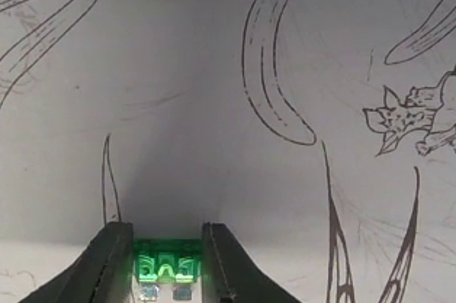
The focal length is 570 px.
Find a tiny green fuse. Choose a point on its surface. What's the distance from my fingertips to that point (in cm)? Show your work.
Where the fingertips would meet: pixel (151, 237), depth ≈ 14.9 cm
Tiny green fuse: pixel (160, 260), depth ≈ 15.0 cm
Forward = object depth - fingertip depth = 15.0 - 14.9 = 0.1 cm
Right of the fingertips ≈ 0.2 cm
Down from the fingertips ≈ 0.6 cm
Distance = sqrt(forward^2 + right^2 + down^2) = sqrt(0.1^2 + 0.2^2 + 0.6^2) = 0.6 cm
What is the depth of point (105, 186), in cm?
14.7
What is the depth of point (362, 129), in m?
0.141
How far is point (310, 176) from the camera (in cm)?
14.6
